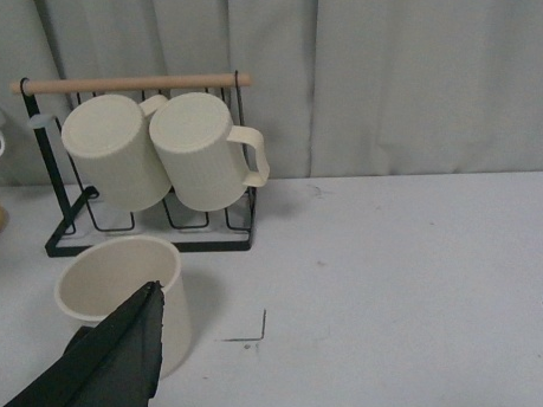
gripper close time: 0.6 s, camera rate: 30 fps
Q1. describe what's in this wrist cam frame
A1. Two off-white mugs hang on a black wire rack with a wooden bar, and another off-white cup stands on a white surface near a dark gripper, with a pale curtain behind.

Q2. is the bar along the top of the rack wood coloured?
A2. Yes, it looks like light wood.

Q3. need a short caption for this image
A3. Off-white mugs and a black wire rack on a white tabletop.

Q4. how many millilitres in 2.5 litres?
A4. 2500 ml

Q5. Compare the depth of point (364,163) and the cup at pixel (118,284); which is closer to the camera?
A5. cup at pixel (118,284)

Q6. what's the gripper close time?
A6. The gripper close time is 0.6 s.

